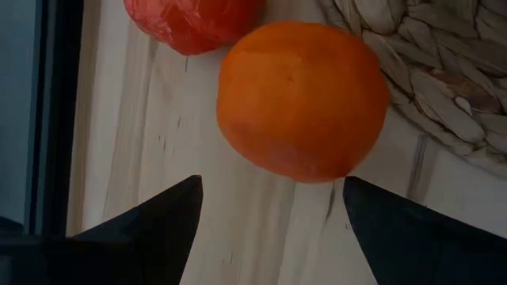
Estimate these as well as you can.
Which way across the photo must the orange near x=303, y=98 be dragged so that it reaches the red-orange pepper? Answer right or left. Answer: Left
Down or up in the picture: which way must the red-orange pepper go to end up at the orange near x=303, y=98? Answer: Down
Is the orange near x=303, y=98 narrow enough to go between the gripper's fingers at their full opening of 100 millimeters? Answer: Yes
